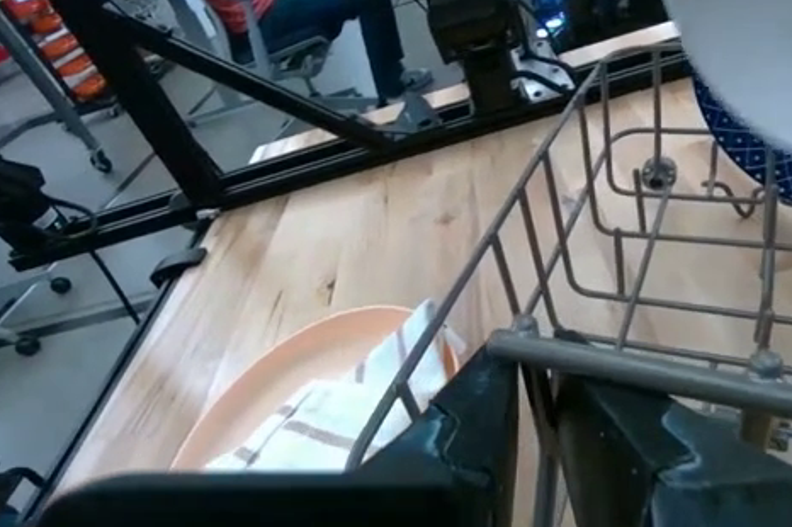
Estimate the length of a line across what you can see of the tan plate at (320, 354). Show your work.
Physical span ≈ 15.9 cm
Edges: (184, 443), (393, 306)
Span in the image = √((393 − 184)² + (443 − 306)²) = 250 px
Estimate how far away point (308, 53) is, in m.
2.558
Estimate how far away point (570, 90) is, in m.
0.614
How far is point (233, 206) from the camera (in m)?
0.661
